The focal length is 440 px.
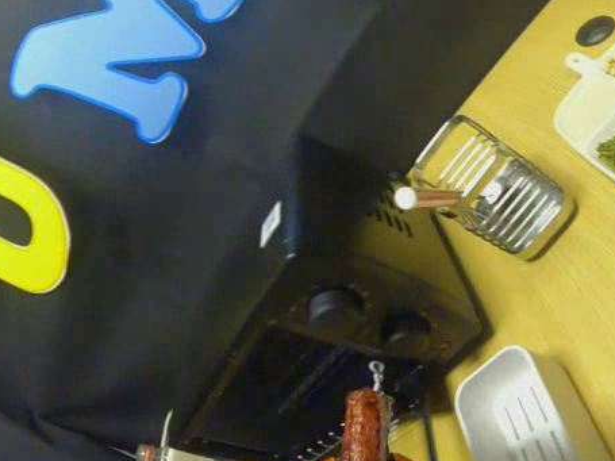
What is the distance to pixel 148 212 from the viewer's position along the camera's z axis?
61.3cm

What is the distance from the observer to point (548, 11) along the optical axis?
406mm

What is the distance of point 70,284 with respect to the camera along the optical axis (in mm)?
684

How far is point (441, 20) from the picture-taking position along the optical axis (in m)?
0.446

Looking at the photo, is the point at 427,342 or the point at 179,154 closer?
the point at 427,342

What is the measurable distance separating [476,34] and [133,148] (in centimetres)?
47.4

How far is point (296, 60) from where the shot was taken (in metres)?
0.488

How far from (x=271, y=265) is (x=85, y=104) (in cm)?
42.9

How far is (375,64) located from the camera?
485 mm

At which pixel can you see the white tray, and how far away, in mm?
(544, 450), 201 mm

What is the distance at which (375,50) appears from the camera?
1.559 ft

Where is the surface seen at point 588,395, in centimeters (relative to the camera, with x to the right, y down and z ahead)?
(17.3, 11.3, 20.7)

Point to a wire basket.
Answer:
[496,193]

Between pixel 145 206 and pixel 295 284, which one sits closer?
pixel 295 284

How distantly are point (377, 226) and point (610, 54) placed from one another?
26.8 centimetres

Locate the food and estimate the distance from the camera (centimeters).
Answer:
[365, 444], 10.1 centimeters

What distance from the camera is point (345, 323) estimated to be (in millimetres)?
287

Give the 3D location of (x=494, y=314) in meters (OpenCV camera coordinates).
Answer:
(0.153, 0.076, 0.325)

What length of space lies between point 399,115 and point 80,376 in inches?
30.97

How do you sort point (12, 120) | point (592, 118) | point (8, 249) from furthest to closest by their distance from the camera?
point (8, 249) > point (12, 120) > point (592, 118)
